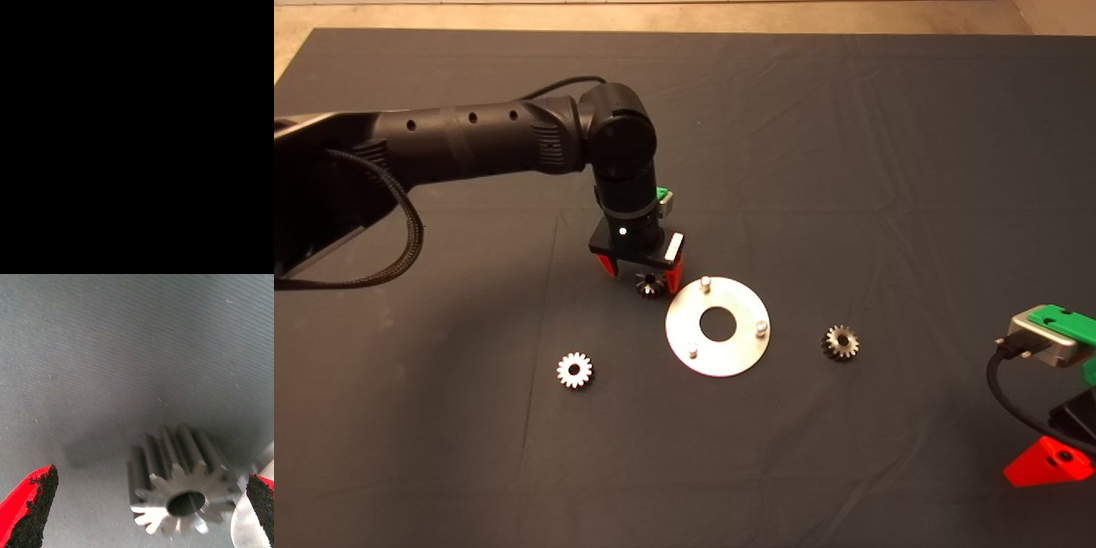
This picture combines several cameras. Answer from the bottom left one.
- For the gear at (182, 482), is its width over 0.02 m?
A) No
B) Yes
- B)
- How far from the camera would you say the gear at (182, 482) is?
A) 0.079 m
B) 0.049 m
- A)
